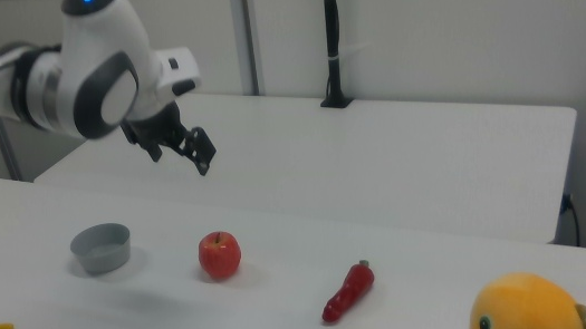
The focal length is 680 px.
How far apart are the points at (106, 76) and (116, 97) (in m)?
0.029
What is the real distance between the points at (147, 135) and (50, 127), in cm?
17.2
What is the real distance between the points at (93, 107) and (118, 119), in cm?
4.5
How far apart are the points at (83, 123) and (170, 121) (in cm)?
19.1
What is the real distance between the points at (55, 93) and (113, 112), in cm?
7.1
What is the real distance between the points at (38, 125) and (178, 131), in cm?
21.9
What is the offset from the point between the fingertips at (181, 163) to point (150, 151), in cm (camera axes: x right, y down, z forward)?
-5.0, -1.8, -1.2
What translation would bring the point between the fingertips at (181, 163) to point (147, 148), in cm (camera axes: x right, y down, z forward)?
-5.3, -2.2, -1.4
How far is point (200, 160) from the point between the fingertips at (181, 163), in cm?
7.1
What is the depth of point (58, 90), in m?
0.803
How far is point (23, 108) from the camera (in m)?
0.837
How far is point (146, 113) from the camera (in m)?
0.932
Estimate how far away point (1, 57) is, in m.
0.847
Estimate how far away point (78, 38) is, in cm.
80.0
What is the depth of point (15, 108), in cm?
84.5
